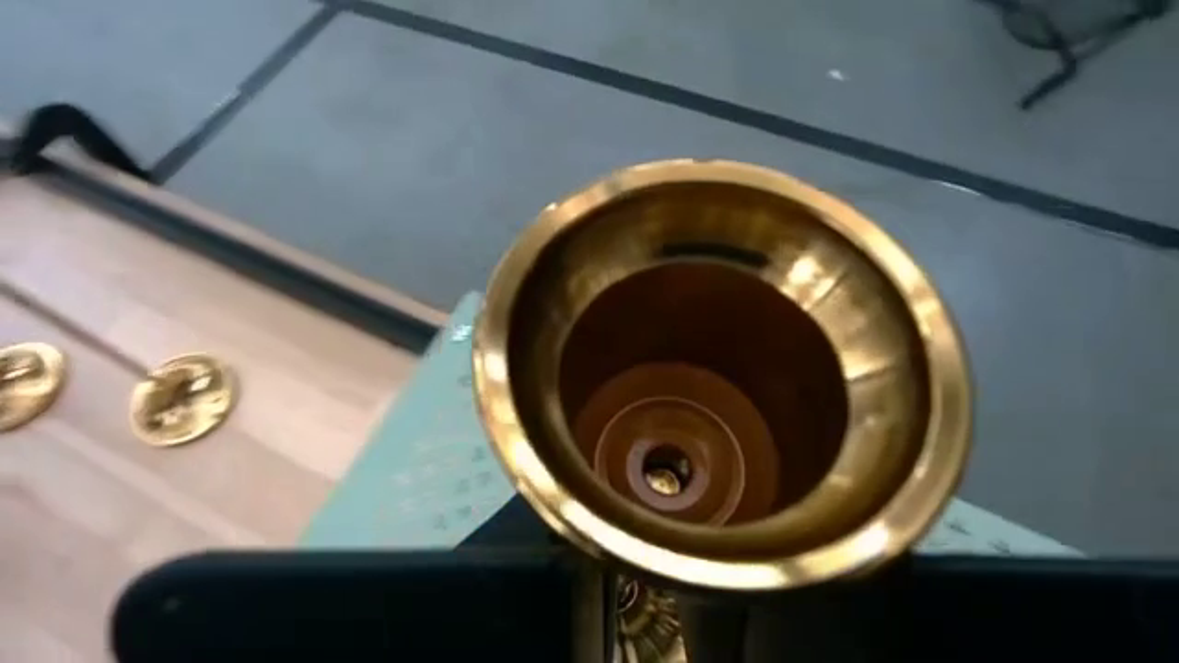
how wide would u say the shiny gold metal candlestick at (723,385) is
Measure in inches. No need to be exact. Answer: 2 inches.
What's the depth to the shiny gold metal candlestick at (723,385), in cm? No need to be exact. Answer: 9 centimeters.
